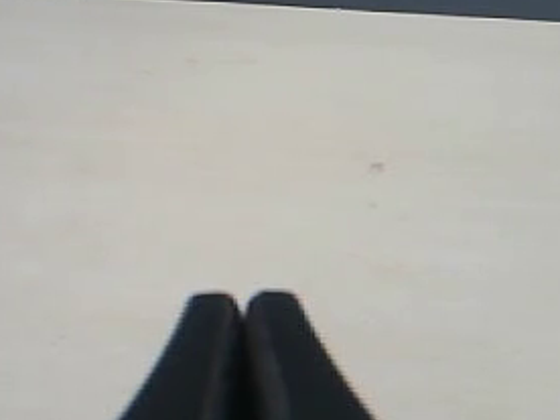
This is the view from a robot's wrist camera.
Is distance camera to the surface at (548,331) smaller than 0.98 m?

yes

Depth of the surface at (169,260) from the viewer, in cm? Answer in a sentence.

Along the camera's viewing axis, the surface at (169,260) is 47.3 cm out.

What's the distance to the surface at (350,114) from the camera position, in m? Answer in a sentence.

The surface at (350,114) lies at roughly 0.592 m from the camera.

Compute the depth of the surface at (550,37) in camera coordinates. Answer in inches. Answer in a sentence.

Along the camera's viewing axis, the surface at (550,37) is 27.0 in out.

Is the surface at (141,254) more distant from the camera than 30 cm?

yes

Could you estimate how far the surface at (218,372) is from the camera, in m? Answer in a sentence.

The surface at (218,372) appears at a camera distance of 0.098 m.

